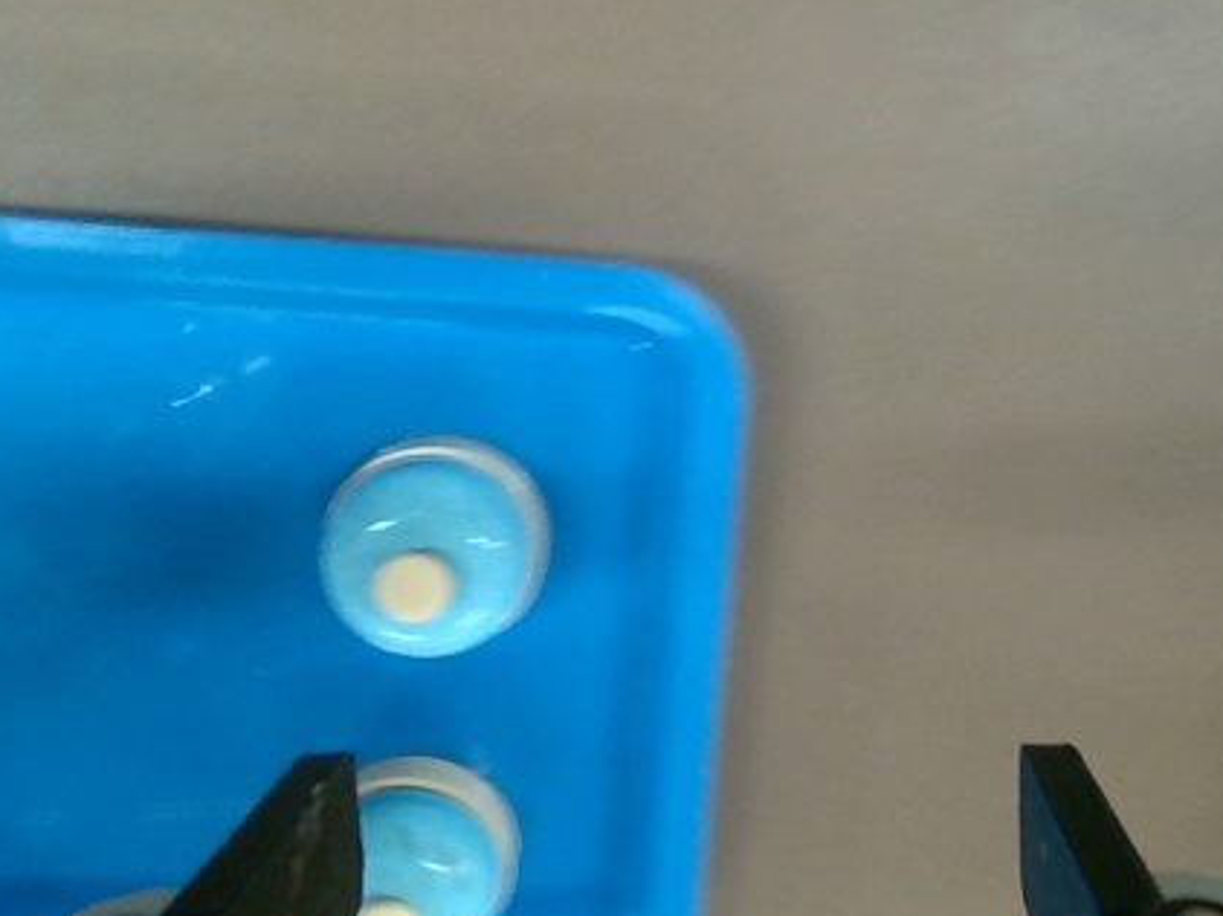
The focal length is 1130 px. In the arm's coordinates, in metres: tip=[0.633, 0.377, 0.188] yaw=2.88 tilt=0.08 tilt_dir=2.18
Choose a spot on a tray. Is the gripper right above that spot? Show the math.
Tray: pixel (102, 421)
Going straight down, the gripper lands at: (684, 474)
Offset right in the picture ≈ -0.173 m
Offset up in the picture ≈ 0.016 m
Picture right, in the arm's axes = (cos(yaw), sin(yaw)) = (cos(2.88), sin(2.88)) = (-0.966, 0.259)
Picture up, in the arm's axes = (-sin(yaw), cos(yaw)) = (-0.259, -0.966)
Move = offset right × picture right + offset up × picture up = -0.173 × (-0.966, 0.259) + 0.016 × (-0.259, -0.966) = (0.163, -0.060) m
Goal = tip + move = (0.633, 0.377) + (0.163, -0.060) = (0.796, 0.317) m
Distance to move = √(0.163² + (-0.060)²) = 0.174 m
Lined up (within 0.02 m)? 0.174 ≥ 0.02, so no
